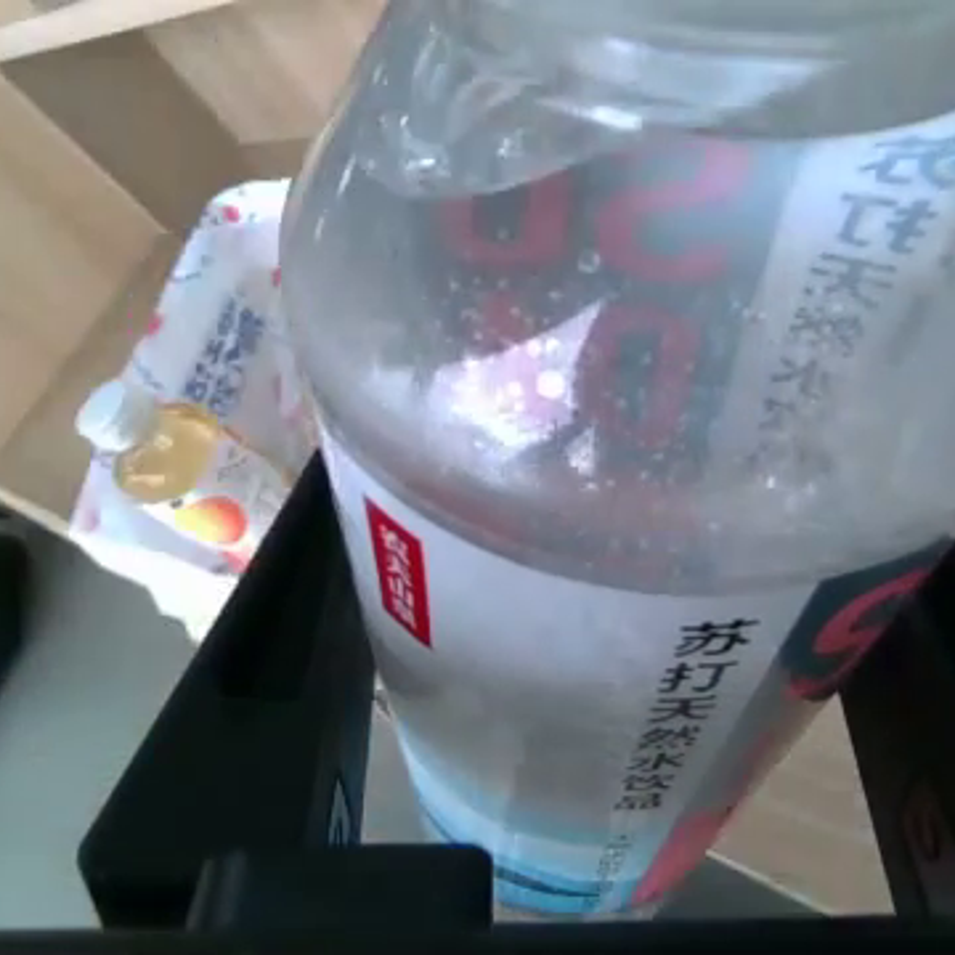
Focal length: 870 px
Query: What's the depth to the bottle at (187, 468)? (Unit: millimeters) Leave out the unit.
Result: 500
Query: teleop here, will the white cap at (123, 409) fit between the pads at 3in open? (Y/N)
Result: Y
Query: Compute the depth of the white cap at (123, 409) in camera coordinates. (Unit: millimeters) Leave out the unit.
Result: 476
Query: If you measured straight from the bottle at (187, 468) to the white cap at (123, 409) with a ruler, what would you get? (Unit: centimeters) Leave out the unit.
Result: 4.8
